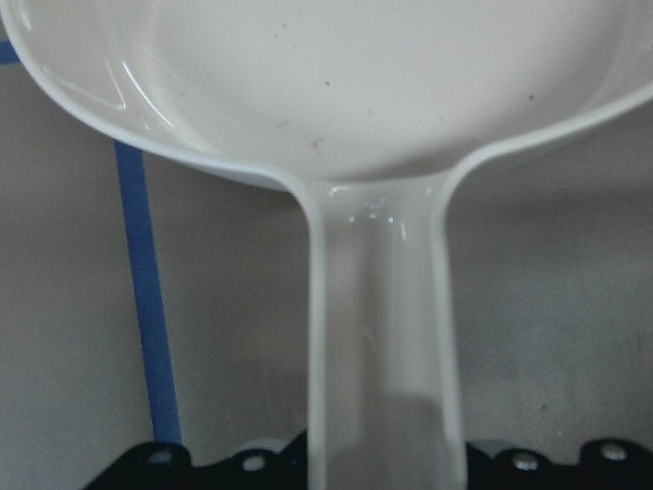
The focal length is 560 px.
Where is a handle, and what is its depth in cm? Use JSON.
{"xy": [386, 441], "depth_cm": 13.0}
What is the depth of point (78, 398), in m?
0.20
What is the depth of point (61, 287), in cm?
20.4
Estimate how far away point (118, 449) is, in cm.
19.9
